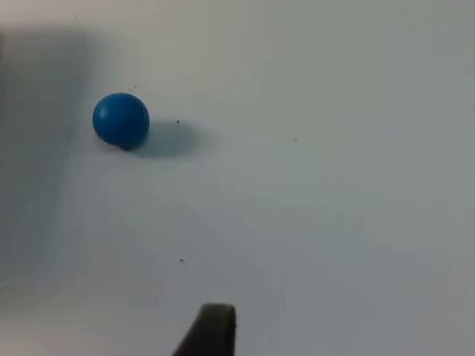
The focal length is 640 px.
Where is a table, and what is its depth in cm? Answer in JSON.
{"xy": [398, 118], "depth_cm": 53.4}
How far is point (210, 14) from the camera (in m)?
0.640
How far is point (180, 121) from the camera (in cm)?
53.8
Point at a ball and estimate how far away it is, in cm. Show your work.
Location: (121, 119)
Edges: (95, 108), (148, 131)
Size in pixels = √((148 - 95)² + (131 - 108)²) = 58 px
Real size ≈ 4.4 cm
Distance = focal length × real size / size in pixels = 640 × 4.4 / 58 = 48.6 cm
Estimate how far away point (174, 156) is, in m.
0.512
